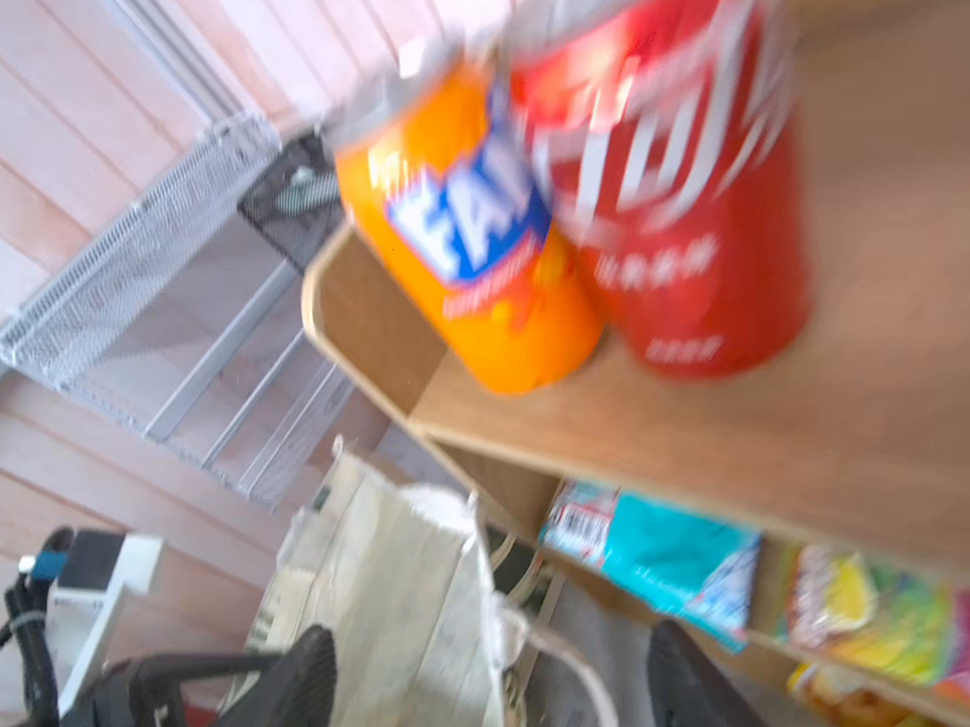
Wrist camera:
Which of the image's two halves, left or right, should you print if you want the teal packet at (x=684, y=558) out of the print?
left
Tapping the teal packet at (x=684, y=558) on its left edge sends it which way, away from the centre or toward the centre of the image?
away from the centre
